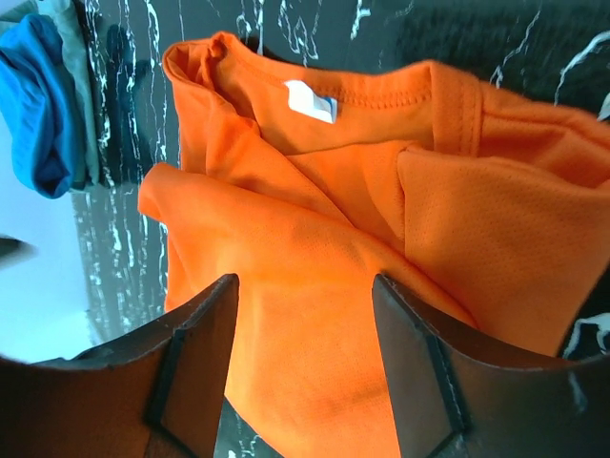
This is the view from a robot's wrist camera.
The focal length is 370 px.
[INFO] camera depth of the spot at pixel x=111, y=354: 7.3 centimetres.
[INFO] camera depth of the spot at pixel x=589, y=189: 9.6 centimetres.
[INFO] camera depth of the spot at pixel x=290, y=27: 18.0 centimetres.
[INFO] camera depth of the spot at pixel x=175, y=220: 21.1 centimetres.
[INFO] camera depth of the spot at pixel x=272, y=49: 19.3 centimetres.
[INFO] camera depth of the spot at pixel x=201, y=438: 9.9 centimetres.
